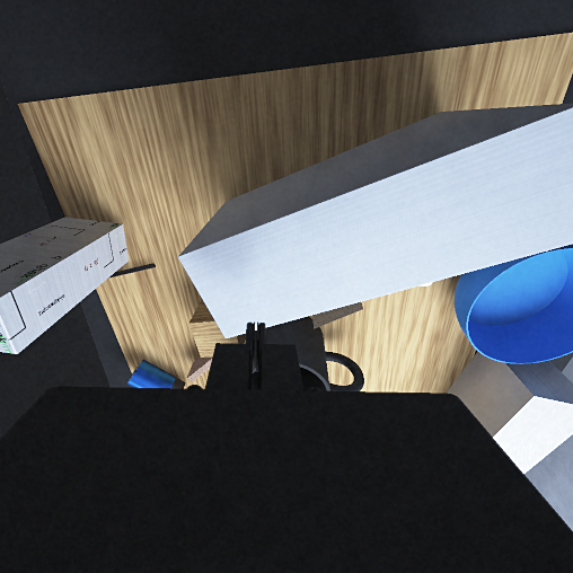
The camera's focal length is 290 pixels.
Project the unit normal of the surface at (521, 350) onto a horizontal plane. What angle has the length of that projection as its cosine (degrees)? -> approx. 6 degrees
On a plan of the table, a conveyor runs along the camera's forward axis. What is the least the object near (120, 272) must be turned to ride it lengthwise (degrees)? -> approx. 74 degrees
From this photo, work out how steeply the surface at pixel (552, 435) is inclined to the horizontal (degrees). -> approx. 0 degrees
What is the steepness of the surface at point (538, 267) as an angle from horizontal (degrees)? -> approx. 0 degrees
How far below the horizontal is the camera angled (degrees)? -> approx. 61 degrees
